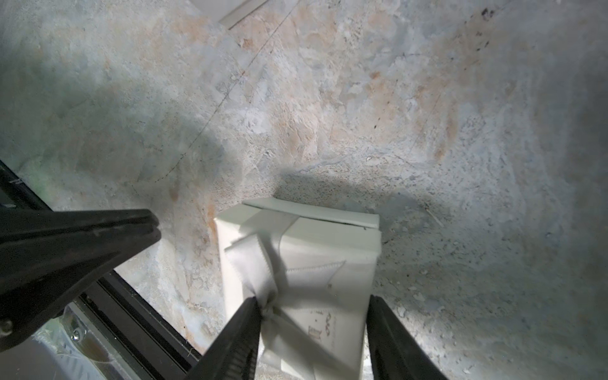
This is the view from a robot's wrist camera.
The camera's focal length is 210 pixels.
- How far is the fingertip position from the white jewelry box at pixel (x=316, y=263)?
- My estimate: 0.024 m.
